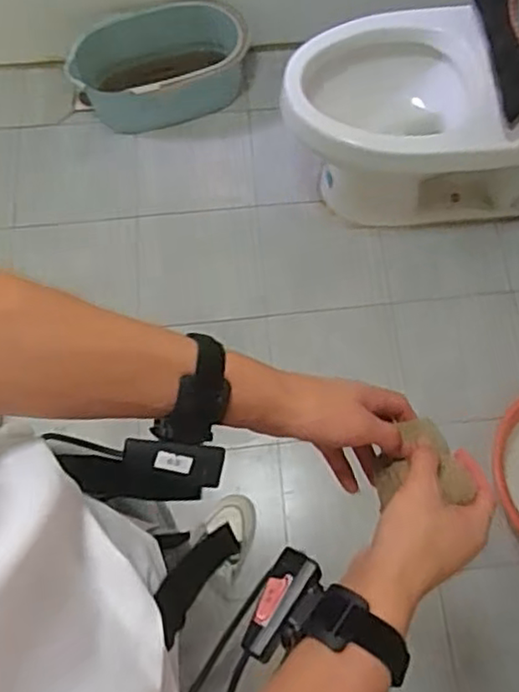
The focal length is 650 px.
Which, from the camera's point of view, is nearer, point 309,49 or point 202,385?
point 202,385

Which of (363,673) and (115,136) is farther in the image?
(115,136)

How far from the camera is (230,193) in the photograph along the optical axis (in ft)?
5.605

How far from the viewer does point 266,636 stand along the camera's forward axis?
1.450ft

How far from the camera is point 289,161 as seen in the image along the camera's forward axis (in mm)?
1678

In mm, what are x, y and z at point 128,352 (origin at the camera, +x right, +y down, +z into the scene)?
(-81, 3, 424)

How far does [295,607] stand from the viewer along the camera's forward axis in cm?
44.8

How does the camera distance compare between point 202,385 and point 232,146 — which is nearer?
point 202,385

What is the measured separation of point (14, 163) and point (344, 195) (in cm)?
88.2

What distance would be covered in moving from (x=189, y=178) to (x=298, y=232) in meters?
0.323

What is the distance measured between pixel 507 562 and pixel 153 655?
45.40 inches

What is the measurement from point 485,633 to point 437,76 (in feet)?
4.018

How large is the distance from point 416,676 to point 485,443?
495 millimetres

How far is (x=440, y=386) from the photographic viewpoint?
1624 millimetres

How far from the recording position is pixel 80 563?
407mm

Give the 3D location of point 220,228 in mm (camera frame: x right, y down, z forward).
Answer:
(-101, -317, 1738)

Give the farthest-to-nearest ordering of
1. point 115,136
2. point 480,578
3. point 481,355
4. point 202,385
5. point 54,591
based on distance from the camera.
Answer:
1. point 115,136
2. point 481,355
3. point 480,578
4. point 202,385
5. point 54,591

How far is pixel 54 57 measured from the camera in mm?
1808

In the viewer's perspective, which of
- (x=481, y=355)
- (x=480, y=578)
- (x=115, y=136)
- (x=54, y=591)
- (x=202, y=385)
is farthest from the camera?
(x=115, y=136)

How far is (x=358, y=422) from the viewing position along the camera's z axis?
48.9cm

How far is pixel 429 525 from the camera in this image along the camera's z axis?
45.6 cm

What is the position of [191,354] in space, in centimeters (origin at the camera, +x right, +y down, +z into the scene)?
(-4.5, 0.5, 44.9)

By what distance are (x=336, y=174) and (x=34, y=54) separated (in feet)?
2.975
